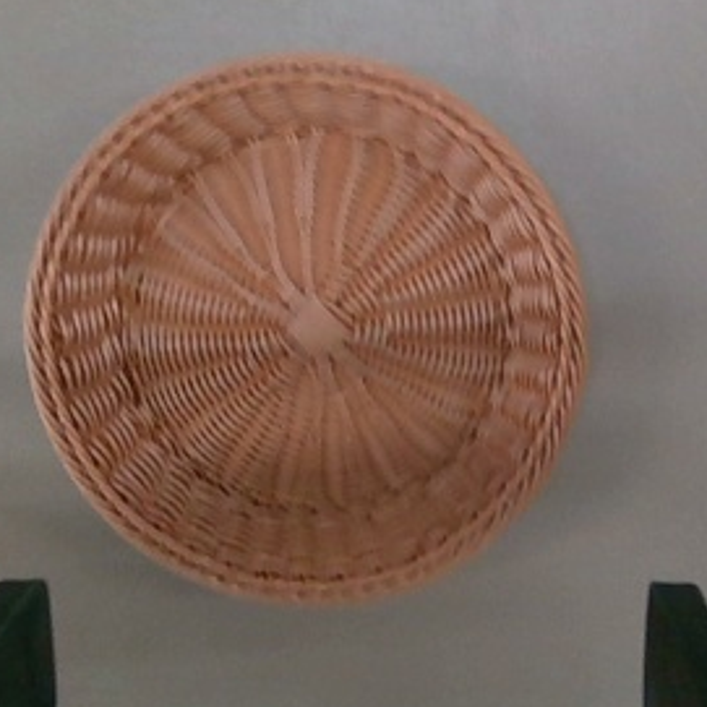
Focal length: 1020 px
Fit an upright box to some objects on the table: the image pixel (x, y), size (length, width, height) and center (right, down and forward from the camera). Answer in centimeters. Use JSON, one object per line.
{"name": "round wicker basket", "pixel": [301, 327], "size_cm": [28.2, 28.1, 5.6], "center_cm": [-2.3, -1.5, 56.0]}

